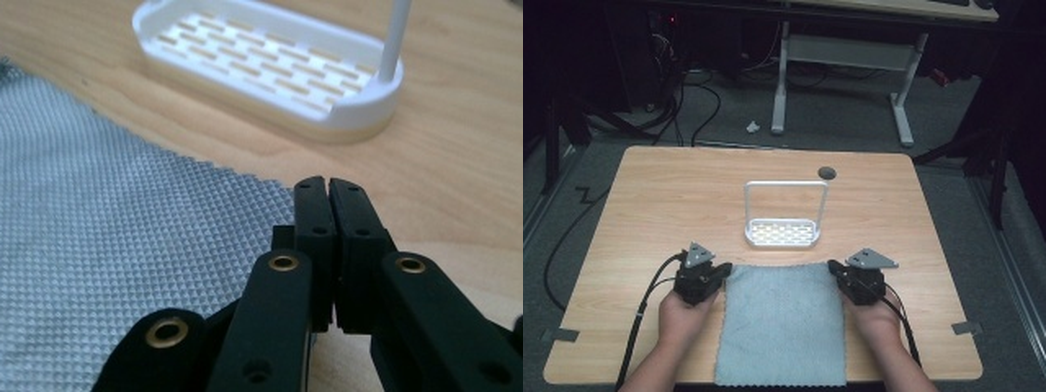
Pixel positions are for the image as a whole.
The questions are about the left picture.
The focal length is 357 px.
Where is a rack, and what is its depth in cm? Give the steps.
Position in the image: (268, 67)
Opposite edges: (170, 71), (404, 71)
Apparent span = 404 − 170 = 234 px
Physical span ≈ 13.1 cm
Distance from the camera = focal length × physical span / apparent span = 357 × 13.1 / 234 = 20.0 cm
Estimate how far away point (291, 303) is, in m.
0.061
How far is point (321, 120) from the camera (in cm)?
17.0
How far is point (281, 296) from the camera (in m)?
0.062
